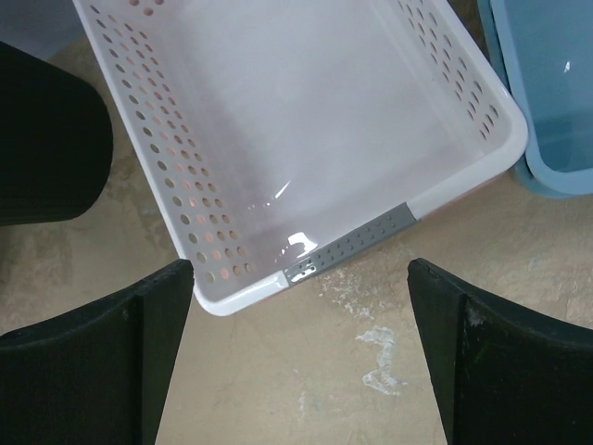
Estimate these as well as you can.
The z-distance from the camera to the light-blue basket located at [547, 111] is 240 mm.
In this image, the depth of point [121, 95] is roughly 263 mm.
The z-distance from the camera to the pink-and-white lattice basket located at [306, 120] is 297 mm.
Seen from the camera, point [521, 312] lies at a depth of 89 mm.
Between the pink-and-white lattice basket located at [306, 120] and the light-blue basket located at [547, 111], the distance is 170 mm.
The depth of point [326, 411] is 333 mm.
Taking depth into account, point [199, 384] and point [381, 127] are 318 mm apart.
